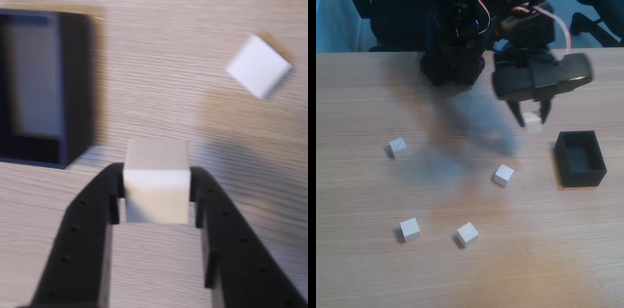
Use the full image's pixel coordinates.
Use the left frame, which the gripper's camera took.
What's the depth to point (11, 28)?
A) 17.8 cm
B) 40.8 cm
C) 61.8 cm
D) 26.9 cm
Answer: A
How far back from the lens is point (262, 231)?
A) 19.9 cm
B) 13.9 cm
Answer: A
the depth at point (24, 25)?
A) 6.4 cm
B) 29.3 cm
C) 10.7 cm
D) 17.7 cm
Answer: D
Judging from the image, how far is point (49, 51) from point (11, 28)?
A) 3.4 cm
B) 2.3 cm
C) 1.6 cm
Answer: A
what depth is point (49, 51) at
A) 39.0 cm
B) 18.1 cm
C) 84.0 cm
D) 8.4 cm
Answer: B
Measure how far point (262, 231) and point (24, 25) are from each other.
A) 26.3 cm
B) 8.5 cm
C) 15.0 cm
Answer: A
